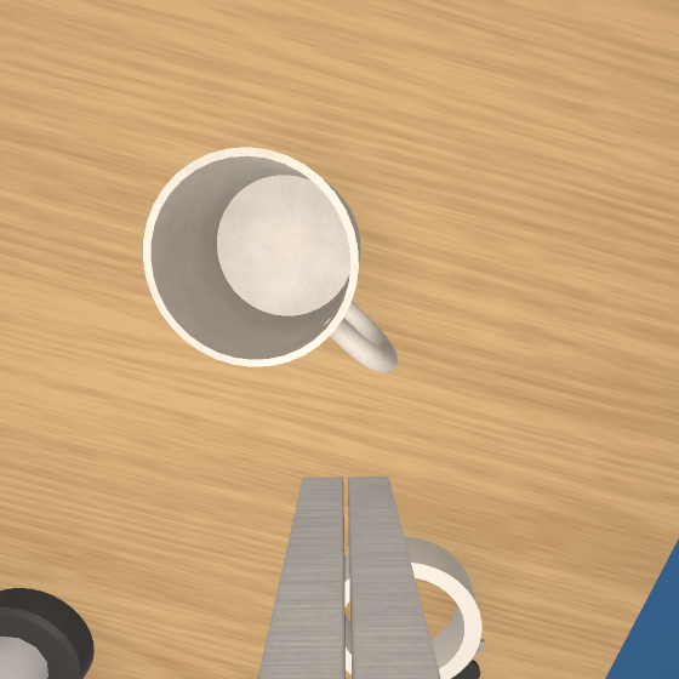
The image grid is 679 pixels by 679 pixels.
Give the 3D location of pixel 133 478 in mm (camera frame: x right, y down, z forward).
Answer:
(-131, 88, 310)

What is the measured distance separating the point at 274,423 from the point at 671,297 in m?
0.23

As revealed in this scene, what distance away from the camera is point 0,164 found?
0.872 ft

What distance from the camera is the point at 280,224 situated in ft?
0.86

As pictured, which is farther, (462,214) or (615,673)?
(615,673)

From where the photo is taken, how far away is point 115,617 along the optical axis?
338mm

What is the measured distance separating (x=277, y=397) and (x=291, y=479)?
5.5cm

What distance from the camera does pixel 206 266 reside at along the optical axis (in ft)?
0.81

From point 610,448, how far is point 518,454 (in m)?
0.05

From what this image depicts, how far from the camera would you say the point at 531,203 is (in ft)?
0.84

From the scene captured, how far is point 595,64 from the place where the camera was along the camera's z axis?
0.787ft

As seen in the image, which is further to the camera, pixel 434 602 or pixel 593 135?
pixel 434 602

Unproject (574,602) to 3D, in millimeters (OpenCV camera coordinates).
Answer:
(153, 171, 317)

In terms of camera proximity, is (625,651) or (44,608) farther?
(625,651)

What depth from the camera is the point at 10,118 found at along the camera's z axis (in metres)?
0.26

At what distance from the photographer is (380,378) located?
0.29 meters

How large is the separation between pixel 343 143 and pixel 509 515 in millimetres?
242

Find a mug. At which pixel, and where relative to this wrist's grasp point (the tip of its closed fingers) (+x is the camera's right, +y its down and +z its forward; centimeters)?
(258,262), offset (-4.6, -7.9, 16.6)
